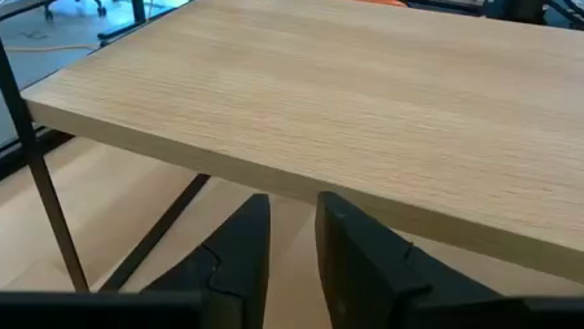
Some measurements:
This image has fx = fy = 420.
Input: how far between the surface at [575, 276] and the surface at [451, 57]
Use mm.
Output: 126 millimeters
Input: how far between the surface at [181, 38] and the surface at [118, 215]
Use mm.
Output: 155 millimeters
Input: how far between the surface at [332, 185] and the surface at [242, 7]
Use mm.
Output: 174 millimeters
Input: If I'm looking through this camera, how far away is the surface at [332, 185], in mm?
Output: 131 millimeters
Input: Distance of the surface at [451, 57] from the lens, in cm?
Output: 21 centimeters
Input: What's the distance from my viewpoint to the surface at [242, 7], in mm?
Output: 261 millimeters
